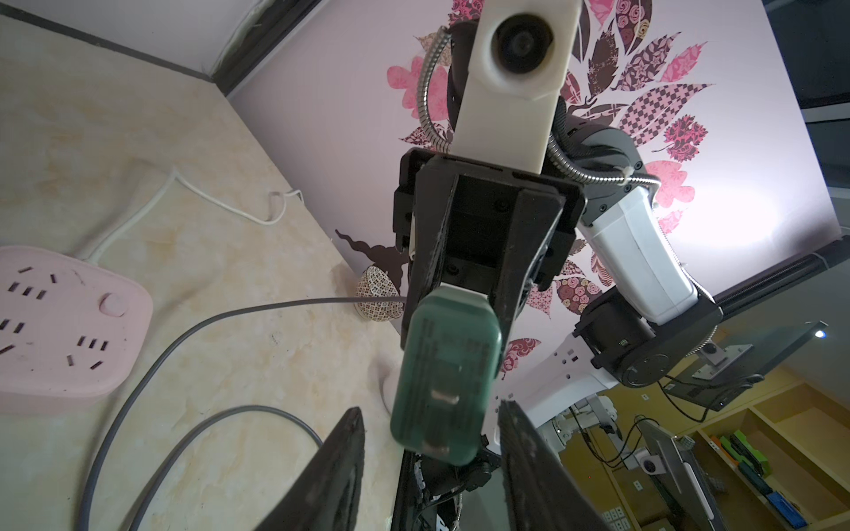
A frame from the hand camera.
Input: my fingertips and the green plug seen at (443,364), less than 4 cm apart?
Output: Yes
